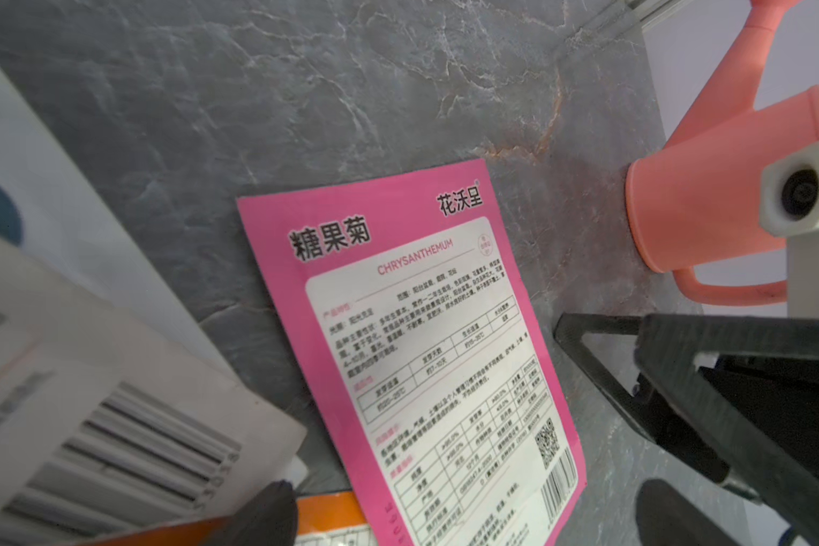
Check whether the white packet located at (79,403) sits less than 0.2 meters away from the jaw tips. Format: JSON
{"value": true}
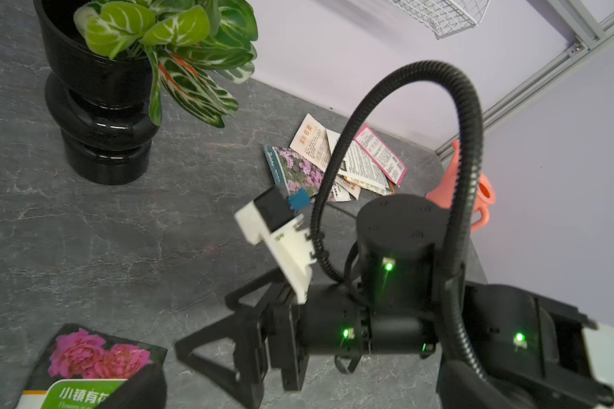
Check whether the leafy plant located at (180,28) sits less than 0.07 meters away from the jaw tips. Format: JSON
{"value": false}
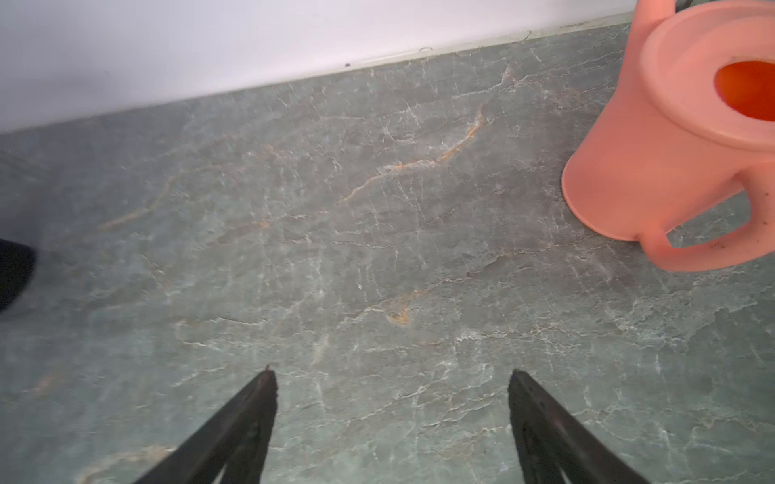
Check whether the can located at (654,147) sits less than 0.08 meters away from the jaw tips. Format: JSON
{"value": false}
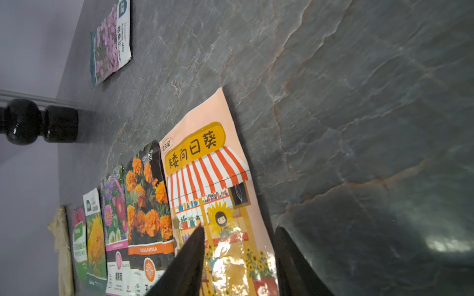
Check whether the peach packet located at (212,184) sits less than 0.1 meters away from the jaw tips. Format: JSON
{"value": true}
